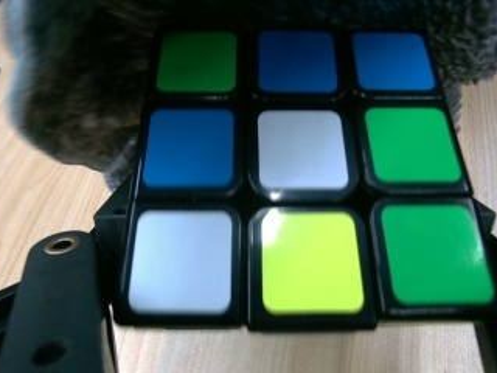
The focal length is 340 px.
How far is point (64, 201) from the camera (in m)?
0.24
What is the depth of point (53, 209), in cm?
24.3
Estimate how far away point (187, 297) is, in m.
0.06
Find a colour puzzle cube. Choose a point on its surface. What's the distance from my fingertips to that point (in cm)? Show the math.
Where the fingertips would meet: pixel (271, 172), depth ≈ 10.8 cm
Colour puzzle cube: pixel (303, 229), depth ≈ 6.8 cm
Forward = object depth − fingertip depth = 6.8 − 10.8 = -4.0 cm
Right of the fingertips ≈ 0.5 cm
Down from the fingertips ≈ 1.3 cm
Total distance = √(forward² + right² + down²) = √((-4.0)² + 0.5² + 1.3²) = 4.2 cm
